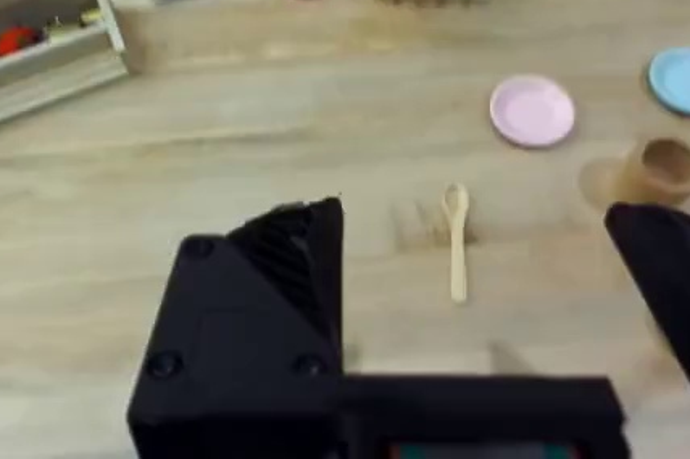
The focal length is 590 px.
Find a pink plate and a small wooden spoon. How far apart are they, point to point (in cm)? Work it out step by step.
Pink plate: at (532, 105), depth: about 56.9 cm
Small wooden spoon: at (457, 198), depth: about 53.1 cm
Difference across the image: about 12.0 cm
Depth difference = 56.9 - 53.1 = 3.8 cm
Total distance = sqrt(difference across the image^2 + depth difference^2) = sqrt(12.0^2 + 3.8^2) = 12.6 cm
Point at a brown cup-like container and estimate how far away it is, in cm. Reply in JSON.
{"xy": [661, 177], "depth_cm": 50.8}
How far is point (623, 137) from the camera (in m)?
0.554
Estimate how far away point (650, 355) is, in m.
0.463
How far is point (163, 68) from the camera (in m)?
0.615
